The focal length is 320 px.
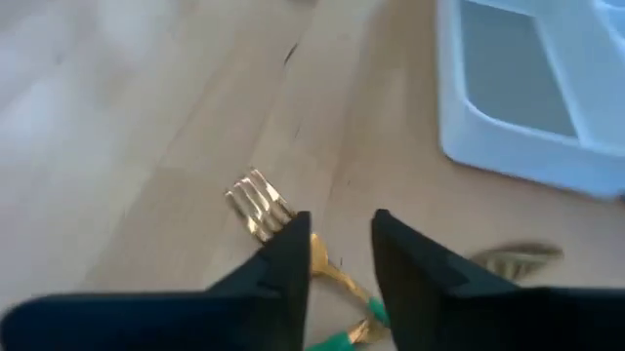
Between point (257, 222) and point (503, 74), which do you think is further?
point (503, 74)

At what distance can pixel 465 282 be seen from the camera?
0.199ft

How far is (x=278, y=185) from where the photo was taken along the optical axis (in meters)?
0.180

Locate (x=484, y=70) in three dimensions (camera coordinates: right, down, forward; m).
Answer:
(0.144, -0.086, 0.261)

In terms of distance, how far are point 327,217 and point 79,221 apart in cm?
12.4

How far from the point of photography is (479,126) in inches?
6.56

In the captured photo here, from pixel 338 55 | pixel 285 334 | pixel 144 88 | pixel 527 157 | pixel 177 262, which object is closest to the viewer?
pixel 285 334

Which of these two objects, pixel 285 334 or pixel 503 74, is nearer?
pixel 285 334

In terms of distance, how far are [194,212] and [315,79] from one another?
0.131m

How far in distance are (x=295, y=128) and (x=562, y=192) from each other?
17.7 centimetres

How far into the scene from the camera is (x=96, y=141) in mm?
182

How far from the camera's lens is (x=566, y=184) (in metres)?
0.190

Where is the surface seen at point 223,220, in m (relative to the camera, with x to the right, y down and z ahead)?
(-0.045, 0.024, 0.164)

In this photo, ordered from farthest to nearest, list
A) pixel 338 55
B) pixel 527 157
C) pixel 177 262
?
1. pixel 338 55
2. pixel 527 157
3. pixel 177 262

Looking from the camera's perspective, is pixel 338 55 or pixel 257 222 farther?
pixel 338 55

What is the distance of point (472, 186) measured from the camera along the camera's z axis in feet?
0.644

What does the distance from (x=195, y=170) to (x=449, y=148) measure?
0.498ft

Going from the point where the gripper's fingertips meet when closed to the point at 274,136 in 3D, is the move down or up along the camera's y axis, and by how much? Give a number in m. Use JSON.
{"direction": "up", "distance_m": 0.043}

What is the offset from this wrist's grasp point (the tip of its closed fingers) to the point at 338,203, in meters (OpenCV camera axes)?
(0.005, -0.003, 0.069)

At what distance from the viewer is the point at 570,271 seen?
172mm

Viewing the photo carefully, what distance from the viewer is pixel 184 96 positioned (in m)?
0.210

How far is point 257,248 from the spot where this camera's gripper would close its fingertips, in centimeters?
6.4

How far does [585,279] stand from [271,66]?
0.234 meters

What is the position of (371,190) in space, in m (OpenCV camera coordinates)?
(0.035, 0.009, 0.185)

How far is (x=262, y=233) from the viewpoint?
0.533 feet

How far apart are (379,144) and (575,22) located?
0.218m

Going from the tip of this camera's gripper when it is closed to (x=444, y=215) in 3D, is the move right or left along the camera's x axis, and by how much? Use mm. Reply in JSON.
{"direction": "right", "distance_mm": 66}
